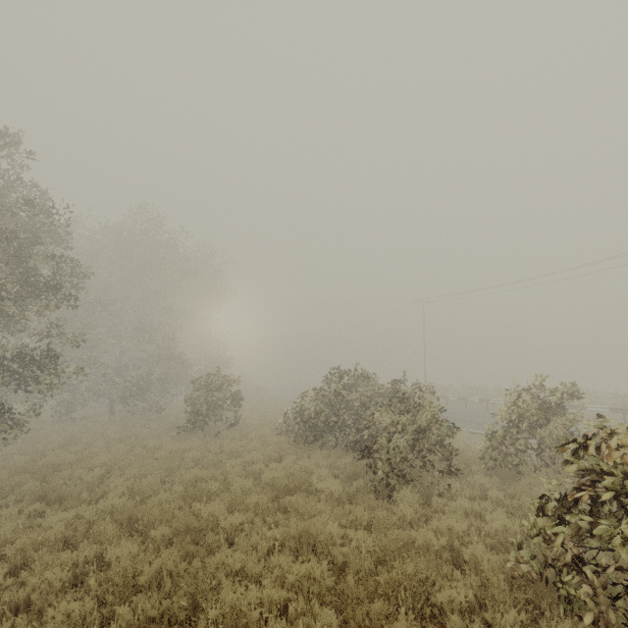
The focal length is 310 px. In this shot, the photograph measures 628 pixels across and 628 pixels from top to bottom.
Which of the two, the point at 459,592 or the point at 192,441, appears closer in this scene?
the point at 459,592

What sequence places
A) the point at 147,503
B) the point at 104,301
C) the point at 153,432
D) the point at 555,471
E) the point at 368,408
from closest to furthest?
the point at 147,503
the point at 555,471
the point at 368,408
the point at 153,432
the point at 104,301

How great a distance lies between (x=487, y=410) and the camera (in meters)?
23.2

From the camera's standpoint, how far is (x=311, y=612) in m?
4.26

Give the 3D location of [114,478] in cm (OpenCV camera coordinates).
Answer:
(-651, 536, 1024)

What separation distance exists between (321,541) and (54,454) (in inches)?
507

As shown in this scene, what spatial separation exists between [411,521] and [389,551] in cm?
162

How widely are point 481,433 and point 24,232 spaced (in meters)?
20.4

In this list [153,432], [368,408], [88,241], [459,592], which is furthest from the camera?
[88,241]

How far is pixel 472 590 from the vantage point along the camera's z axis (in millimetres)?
4344

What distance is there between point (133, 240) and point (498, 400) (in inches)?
1191

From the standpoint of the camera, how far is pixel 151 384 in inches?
870

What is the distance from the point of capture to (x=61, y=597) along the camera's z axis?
4289 mm

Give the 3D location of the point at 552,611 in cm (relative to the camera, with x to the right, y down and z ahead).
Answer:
(318, 396, 418)

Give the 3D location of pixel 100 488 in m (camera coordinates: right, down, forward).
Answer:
(-5.97, 4.88, 8.79)

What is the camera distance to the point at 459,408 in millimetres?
24359

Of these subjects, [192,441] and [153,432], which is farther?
[153,432]

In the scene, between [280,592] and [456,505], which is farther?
[456,505]

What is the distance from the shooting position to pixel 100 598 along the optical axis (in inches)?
178

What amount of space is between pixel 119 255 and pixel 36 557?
2313 centimetres

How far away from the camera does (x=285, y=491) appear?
8562 mm
